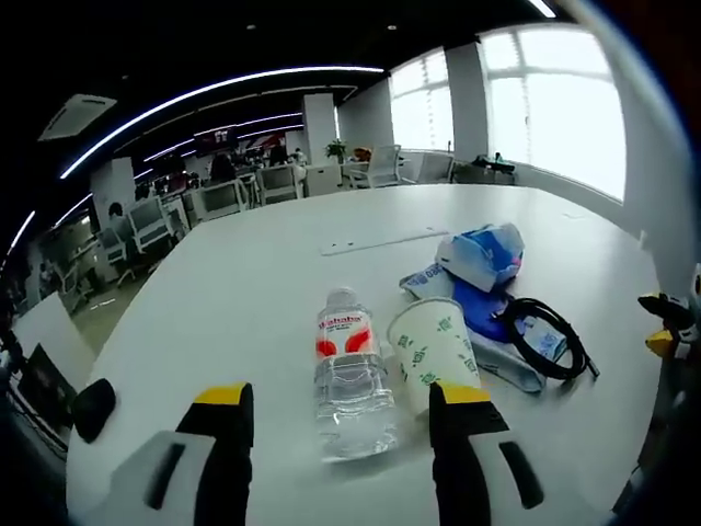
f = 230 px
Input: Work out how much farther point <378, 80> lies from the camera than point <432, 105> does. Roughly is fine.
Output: Something like 0.8 m.
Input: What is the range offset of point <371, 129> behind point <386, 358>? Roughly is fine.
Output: 4.0 m.
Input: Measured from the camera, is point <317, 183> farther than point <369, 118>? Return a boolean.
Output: false
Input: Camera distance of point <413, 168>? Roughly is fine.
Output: Around 2.8 m.
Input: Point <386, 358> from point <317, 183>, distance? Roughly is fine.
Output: About 2.8 m apart.
